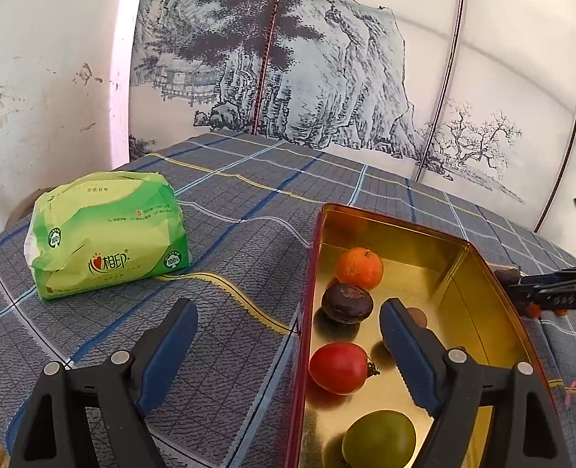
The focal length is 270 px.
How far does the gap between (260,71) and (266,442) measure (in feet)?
2.519

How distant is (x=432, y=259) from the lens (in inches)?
10.43

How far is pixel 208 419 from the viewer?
4.49 inches

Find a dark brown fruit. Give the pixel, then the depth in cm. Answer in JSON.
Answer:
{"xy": [348, 302], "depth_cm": 18.0}

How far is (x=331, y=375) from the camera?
13.0 cm

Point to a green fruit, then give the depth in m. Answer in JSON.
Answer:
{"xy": [379, 442], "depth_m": 0.090}

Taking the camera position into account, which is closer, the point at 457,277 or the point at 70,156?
the point at 457,277

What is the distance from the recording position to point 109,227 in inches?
6.16

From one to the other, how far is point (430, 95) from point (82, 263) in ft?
2.590

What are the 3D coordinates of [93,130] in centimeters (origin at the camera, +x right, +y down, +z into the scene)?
(-68.7, -36.0, 71.2)

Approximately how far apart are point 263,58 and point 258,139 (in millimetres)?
247

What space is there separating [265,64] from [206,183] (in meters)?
0.478

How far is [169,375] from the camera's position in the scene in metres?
0.075

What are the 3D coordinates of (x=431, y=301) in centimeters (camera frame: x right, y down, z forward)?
(14.1, 6.7, 23.1)

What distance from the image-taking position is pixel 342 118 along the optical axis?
0.668m

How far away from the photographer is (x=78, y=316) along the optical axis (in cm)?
13.9

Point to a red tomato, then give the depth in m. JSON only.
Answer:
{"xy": [338, 368], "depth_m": 0.130}

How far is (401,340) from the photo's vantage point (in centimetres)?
8.6

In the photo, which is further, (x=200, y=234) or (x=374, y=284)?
(x=200, y=234)

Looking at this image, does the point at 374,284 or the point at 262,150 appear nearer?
the point at 374,284

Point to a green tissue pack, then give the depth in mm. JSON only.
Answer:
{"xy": [108, 234], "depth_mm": 154}
